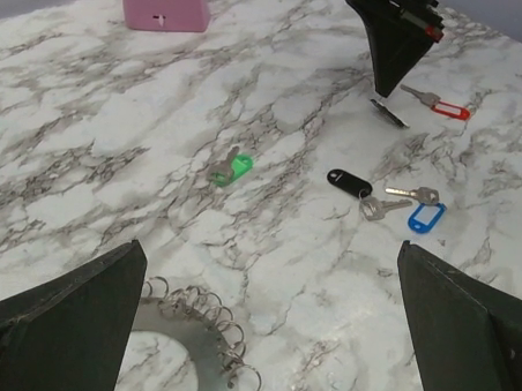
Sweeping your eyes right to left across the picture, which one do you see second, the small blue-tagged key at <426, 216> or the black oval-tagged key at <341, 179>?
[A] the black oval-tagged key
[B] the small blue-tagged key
A
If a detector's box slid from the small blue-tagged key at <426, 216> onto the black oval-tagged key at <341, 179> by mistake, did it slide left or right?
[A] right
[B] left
B
